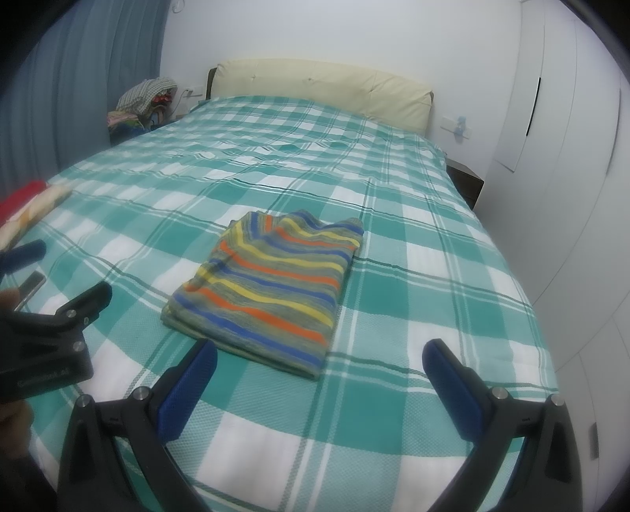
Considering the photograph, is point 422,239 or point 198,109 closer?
point 422,239

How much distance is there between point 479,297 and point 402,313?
0.16m

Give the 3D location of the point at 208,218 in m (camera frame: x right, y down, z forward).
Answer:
(-0.205, -0.097, 0.409)

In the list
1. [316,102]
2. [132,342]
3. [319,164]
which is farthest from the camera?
[316,102]

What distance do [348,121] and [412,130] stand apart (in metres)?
0.45

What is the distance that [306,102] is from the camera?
129.4 centimetres

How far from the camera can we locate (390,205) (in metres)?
0.54

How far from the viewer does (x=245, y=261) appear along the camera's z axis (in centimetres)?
31.4

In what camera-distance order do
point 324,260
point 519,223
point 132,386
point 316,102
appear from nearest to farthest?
point 132,386 → point 324,260 → point 519,223 → point 316,102

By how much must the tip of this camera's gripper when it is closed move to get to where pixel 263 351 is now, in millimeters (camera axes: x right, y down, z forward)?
(-55, 42, 90)

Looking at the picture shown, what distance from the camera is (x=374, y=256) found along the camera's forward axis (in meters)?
0.38

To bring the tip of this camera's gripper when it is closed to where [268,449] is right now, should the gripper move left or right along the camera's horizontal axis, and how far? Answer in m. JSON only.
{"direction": "left", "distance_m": 0.044}

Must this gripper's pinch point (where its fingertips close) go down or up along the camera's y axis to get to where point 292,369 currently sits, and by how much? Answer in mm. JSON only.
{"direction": "down", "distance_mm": 61}

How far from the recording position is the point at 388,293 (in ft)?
1.07

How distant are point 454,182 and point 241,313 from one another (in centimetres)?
160.1

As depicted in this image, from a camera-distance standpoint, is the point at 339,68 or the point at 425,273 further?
the point at 339,68

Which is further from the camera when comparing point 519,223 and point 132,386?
point 519,223

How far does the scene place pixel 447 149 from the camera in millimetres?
1512

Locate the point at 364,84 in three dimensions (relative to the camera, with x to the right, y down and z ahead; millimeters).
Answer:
(298, -1221, 1227)

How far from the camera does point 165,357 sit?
0.20 meters

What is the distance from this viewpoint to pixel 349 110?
133.0cm

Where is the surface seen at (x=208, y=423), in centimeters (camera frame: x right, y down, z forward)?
(-9.9, 13.7, 16.7)

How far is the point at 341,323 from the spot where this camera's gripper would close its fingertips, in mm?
155

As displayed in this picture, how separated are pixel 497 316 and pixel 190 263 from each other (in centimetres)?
48.0

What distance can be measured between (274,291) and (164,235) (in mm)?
245

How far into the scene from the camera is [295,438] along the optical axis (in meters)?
0.17

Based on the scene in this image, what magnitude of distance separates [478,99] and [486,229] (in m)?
1.02
